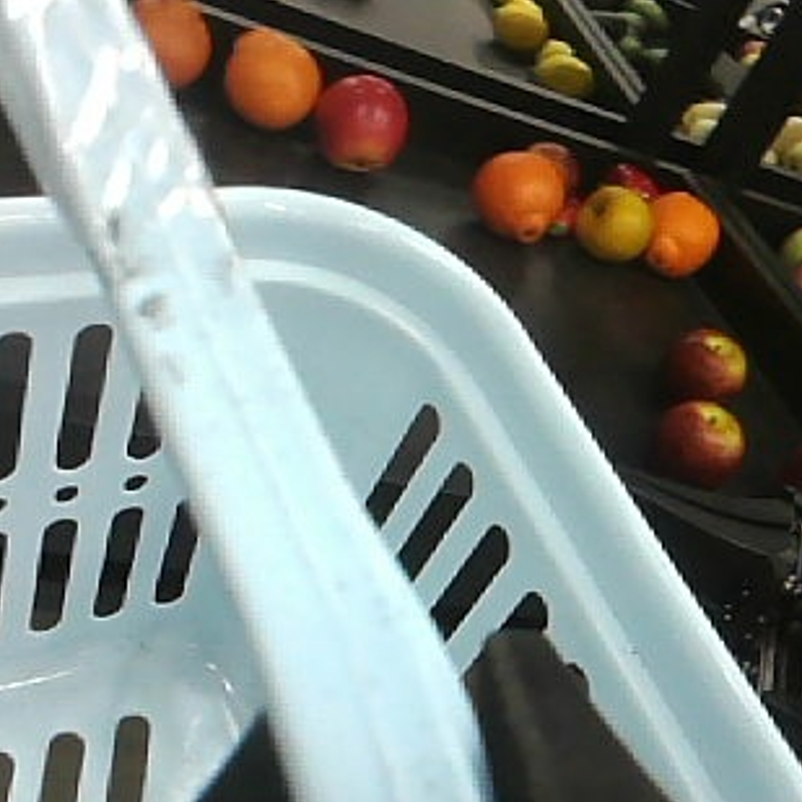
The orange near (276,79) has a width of 0.090 m.
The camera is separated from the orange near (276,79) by 1.189 m.
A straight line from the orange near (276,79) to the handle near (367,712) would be 1.154 m long.
